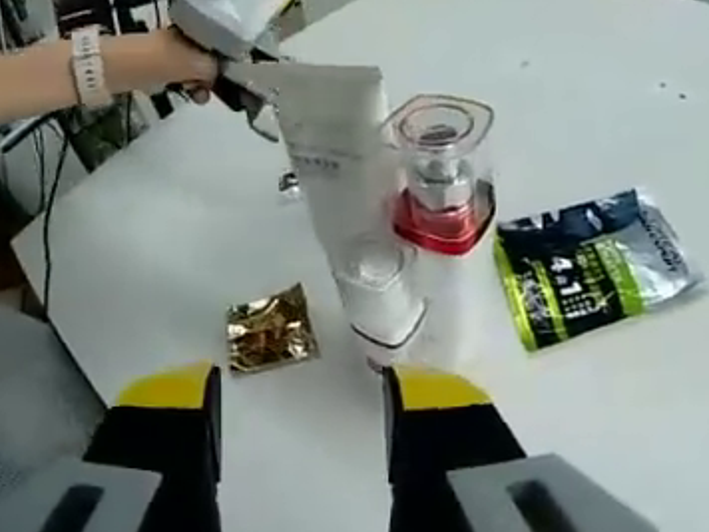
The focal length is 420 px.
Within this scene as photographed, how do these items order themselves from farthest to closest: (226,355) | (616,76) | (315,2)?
(315,2) → (616,76) → (226,355)

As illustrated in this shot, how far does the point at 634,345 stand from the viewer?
0.748 ft

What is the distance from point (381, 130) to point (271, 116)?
13.7cm

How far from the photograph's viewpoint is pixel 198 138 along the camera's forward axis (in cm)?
51.6

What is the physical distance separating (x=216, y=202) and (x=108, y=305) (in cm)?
15.5

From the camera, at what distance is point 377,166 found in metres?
0.164

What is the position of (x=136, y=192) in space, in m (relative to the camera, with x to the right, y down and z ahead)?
(-0.266, -0.082, 0.458)

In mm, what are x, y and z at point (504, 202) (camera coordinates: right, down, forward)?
(127, -49, 335)

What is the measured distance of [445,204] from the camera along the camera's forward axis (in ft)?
0.515

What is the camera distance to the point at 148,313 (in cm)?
32.8

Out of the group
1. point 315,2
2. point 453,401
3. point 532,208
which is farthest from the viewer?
point 315,2

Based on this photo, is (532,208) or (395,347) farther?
(532,208)

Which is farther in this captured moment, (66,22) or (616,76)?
(66,22)

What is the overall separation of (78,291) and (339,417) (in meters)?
0.295

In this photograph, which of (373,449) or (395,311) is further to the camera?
(373,449)

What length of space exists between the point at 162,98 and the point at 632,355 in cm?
84.5

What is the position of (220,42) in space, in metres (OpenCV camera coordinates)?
(-0.083, -0.137, 0.223)

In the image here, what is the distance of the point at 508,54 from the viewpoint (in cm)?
51.4

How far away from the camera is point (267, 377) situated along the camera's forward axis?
0.273m

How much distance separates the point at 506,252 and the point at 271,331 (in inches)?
7.09

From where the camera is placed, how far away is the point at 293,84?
15.5 centimetres

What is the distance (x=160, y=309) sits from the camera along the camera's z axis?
1.077ft
